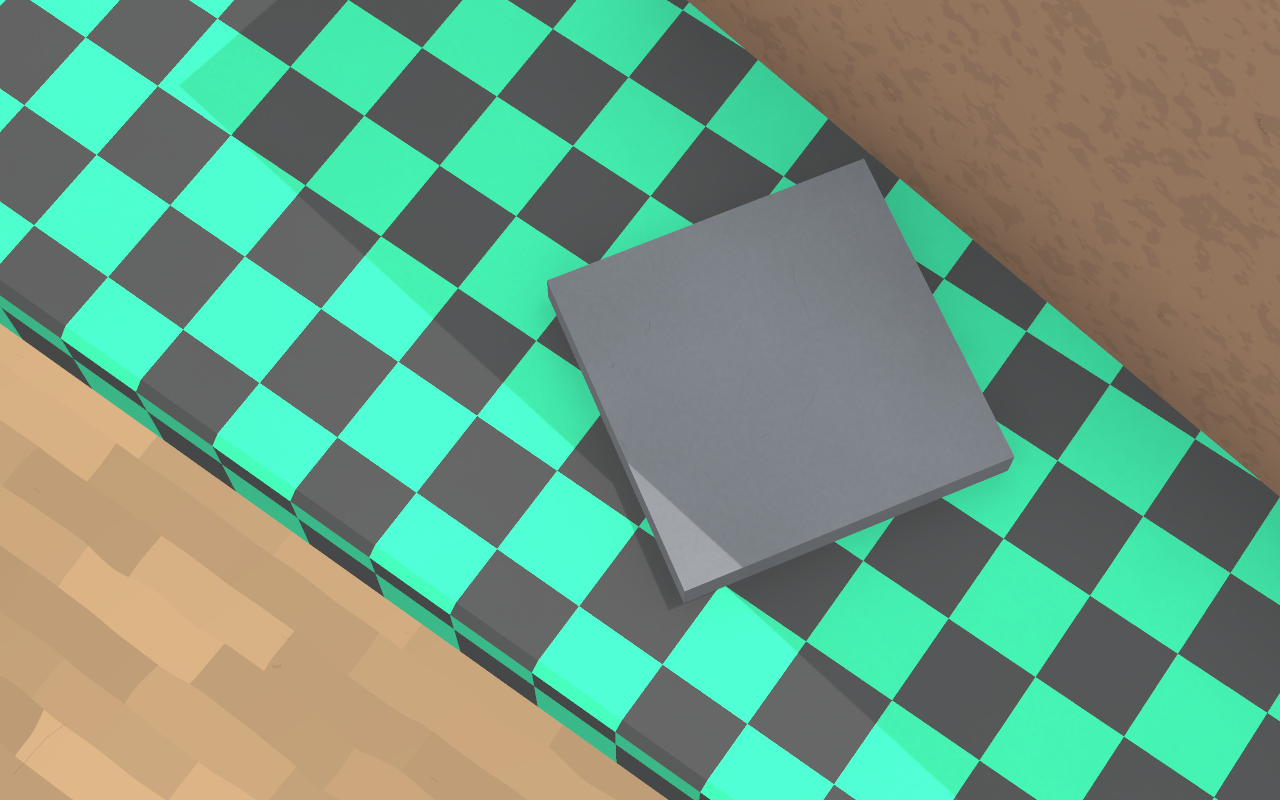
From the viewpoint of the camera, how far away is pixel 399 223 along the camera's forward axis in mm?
424

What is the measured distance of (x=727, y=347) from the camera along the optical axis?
407 mm

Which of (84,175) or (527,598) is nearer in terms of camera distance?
(527,598)

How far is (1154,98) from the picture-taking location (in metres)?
0.341

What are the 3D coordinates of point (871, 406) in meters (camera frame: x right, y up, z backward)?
(0.040, -0.001, -0.403)

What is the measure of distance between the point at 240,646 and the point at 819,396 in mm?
838

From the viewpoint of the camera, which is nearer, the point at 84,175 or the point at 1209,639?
the point at 1209,639

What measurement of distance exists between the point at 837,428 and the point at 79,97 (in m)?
0.155

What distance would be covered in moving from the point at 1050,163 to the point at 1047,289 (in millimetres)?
40

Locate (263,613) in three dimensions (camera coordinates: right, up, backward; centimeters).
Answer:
(-19.6, -11.1, -120.4)

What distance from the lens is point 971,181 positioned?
0.406 meters

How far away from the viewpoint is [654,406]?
40.3 cm

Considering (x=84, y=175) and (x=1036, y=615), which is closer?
(x=1036, y=615)

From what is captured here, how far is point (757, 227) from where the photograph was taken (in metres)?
0.415

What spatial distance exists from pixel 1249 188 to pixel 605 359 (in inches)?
4.68

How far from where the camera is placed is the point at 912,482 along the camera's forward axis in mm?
399

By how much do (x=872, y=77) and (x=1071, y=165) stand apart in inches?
1.81

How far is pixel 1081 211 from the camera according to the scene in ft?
1.259

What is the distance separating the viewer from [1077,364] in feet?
1.360

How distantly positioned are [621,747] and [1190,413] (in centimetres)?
11.6

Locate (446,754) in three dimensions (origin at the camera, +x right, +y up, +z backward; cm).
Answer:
(-9.8, -18.0, -117.8)
